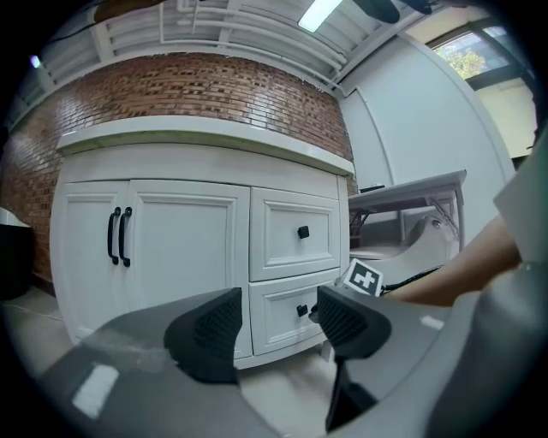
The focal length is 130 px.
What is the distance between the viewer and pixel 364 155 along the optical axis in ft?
3.52

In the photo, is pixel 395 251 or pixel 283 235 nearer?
pixel 283 235

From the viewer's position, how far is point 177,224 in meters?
0.23

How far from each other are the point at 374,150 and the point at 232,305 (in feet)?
4.95

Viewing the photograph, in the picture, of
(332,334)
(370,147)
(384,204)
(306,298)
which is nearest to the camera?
(332,334)

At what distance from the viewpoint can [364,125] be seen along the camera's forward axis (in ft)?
3.35

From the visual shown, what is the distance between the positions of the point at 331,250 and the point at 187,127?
495 mm

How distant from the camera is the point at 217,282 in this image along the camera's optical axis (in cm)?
25.0

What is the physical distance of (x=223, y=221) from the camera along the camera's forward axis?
0.27 m

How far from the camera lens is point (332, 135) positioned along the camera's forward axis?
3.627ft

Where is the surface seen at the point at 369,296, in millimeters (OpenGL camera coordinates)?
(55, -46, -60)

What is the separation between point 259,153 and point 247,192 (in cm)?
11.3

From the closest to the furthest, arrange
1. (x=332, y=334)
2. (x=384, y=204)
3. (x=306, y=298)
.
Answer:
(x=332, y=334) → (x=306, y=298) → (x=384, y=204)

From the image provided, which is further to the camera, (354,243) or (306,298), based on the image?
(354,243)

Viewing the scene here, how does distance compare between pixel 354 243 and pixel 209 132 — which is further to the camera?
pixel 354 243

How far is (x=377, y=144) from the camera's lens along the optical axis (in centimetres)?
93.7

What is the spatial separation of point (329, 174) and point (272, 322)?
1.558 feet

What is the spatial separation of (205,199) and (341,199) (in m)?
0.40

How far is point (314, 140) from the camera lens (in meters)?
1.01

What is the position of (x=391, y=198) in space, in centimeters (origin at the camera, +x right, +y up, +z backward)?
(55.3, 10.5, -49.3)

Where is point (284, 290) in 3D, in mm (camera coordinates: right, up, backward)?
(22, -177, -300)

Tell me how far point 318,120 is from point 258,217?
52.31 inches

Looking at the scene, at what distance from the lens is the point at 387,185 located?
0.90 meters
